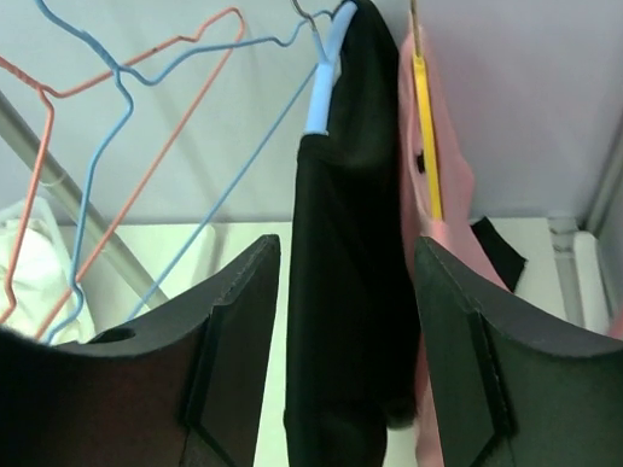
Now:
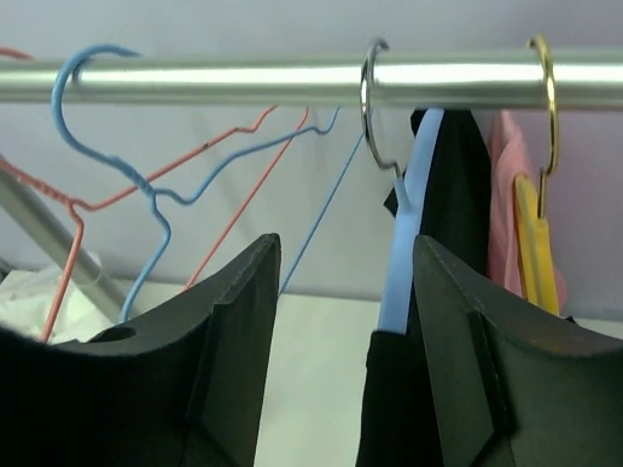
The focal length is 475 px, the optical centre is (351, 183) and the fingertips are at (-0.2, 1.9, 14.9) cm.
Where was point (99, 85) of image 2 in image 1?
out of view
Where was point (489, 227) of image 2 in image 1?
[398, 113]
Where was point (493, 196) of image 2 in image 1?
[399, 77]
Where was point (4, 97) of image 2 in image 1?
out of view
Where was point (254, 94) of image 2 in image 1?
out of view
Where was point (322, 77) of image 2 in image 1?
out of view
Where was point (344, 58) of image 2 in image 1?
out of view
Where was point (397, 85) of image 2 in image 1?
out of view
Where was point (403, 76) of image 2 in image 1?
out of view
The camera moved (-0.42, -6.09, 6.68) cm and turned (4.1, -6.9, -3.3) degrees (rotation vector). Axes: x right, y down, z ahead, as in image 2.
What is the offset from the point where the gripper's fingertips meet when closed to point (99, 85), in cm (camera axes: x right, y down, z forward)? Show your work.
Same point in image 1: out of view, so can't triangulate
Depth by eye ≈ 19.3 cm
Right of the camera ≈ -10.4 cm
Down from the camera ≈ -4.1 cm
From the fingertips = (right, down, depth) - fingertips = (-10.4, -4.1, 19.3) - (-0.2, 1.9, 14.9) = (-10.2, -6.0, 4.4) cm
Would the fingertips close on that exact spot? no
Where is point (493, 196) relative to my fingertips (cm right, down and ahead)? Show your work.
Same point in image 1: (399, 77)
Lens distortion: small
Corrected for the turn = (399, 77) rotated by (-4.1, 6.9, 3.3) degrees = (462, 115)
Parallax in y = 115 - 196 = -81 px
Pixels from centre = 115 - 183 = -68 px
Depth = (focal length * move down - pixels from centre * move ahead) / parallax = (475 * (-6.09) - (-68) * 6.68) / (-81) = (-2892.75 - (-454.24)) / (-81) = -2438.51 / (-81) = 30.1 cm
Right of the camera = (x - centre x) * depth / focal length = (493 - 351) * 30.1 / 475 = 9.0 cm
Down from the camera = (y - centre y) * depth / focal length = (196 - 183) * 30.1 / 475 = 0.8 cm
From the fingertips = (right, down, depth) - fingertips = (9.0, 0.8, 30.1) - (-0.2, 1.9, 14.9) = (9.2, -1.1, 15.2) cm
Would the fingertips close on that exact spot? no
